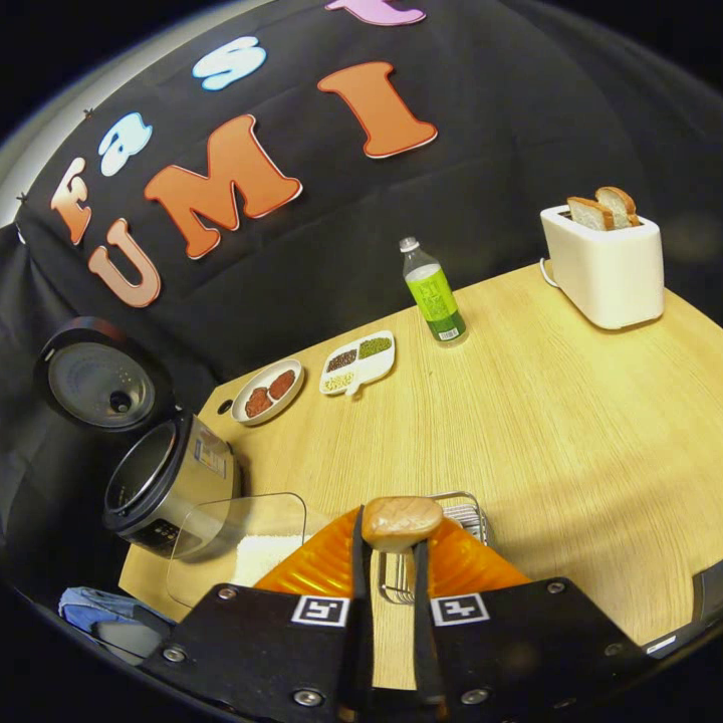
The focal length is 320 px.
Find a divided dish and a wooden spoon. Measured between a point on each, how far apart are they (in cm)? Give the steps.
Divided dish: at (358, 364), depth ≈ 61.6 cm
Wooden spoon: at (401, 522), depth ≈ 10.8 cm
Offset in the image plane ≈ 9.6 cm
Depth offset = 61.6 − 10.8 = 50.8 cm
Total distance = √(offset in the image plane² + depth offset²) = √(9.6² + 50.8²) = 51.7 cm
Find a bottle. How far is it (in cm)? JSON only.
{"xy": [432, 291], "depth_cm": 47.0}
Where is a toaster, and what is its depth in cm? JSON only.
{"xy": [605, 261], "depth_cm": 29.4}
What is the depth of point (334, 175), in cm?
56.0
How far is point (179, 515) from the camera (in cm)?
30.6
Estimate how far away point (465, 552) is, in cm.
9.5
